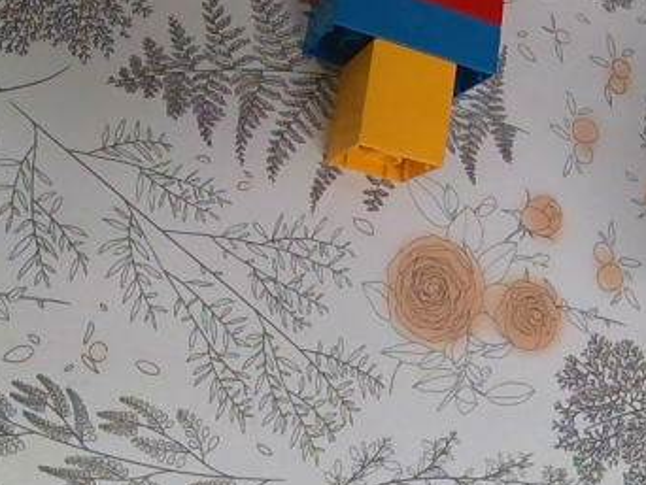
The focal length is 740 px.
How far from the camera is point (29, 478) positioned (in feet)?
0.734

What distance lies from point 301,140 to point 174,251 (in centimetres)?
6.1

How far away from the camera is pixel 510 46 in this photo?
30.2 cm

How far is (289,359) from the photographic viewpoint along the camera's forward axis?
255mm

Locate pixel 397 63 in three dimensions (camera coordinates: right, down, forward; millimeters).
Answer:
(25, -61, 246)

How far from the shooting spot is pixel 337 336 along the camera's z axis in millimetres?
262

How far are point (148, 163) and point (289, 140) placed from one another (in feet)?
0.169

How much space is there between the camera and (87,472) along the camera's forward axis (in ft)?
0.753

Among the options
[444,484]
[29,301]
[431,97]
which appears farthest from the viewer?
[444,484]

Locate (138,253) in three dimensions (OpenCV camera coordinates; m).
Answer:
(-0.061, 0.004, 0.241)

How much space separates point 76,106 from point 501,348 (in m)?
0.177

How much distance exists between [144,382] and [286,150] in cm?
9.3

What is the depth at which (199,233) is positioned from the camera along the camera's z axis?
0.249 m

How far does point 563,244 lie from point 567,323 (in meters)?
0.031

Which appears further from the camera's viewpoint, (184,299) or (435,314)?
(435,314)

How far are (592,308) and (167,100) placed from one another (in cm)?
18.5

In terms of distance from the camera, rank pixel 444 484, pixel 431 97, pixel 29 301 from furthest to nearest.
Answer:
pixel 444 484
pixel 431 97
pixel 29 301

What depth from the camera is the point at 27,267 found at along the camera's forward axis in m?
0.229

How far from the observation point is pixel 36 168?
0.764ft

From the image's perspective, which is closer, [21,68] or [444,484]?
[21,68]

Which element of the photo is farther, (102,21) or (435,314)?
(435,314)

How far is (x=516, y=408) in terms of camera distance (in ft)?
0.930

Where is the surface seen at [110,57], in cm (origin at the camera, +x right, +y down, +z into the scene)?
(-7.3, -6.3, 24.4)
